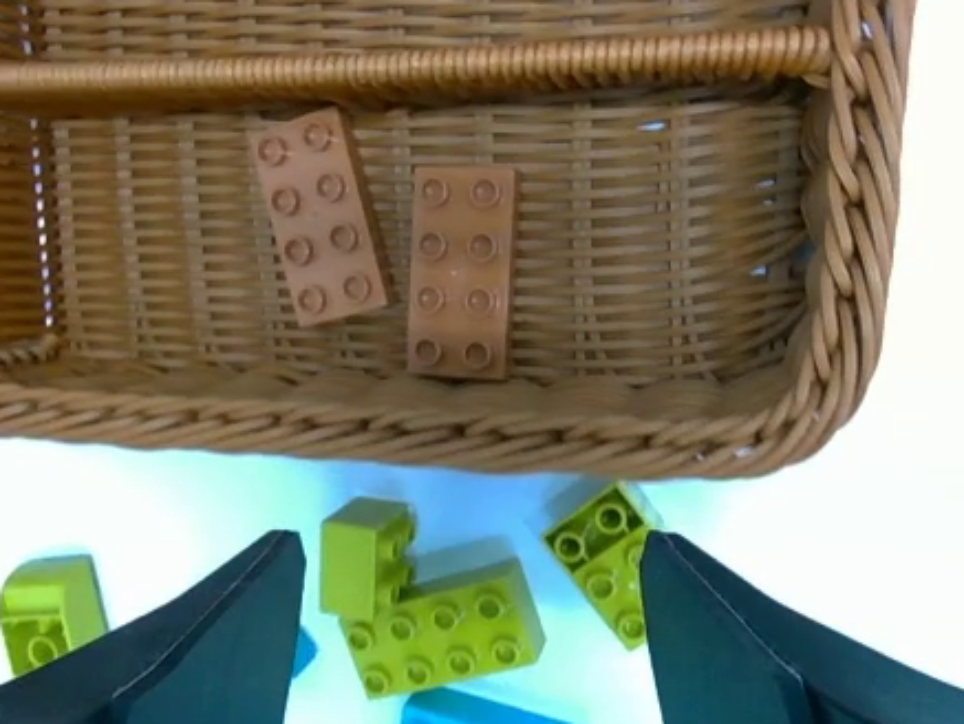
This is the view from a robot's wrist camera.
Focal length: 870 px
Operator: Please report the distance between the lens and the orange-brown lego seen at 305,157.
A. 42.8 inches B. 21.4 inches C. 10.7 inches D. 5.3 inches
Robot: C
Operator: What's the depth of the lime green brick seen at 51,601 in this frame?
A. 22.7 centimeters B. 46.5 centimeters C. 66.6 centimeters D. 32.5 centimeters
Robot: D
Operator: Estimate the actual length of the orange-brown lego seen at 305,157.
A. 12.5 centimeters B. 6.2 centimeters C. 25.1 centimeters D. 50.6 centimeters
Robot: B
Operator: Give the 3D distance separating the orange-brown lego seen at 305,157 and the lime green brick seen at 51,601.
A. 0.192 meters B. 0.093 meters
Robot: A
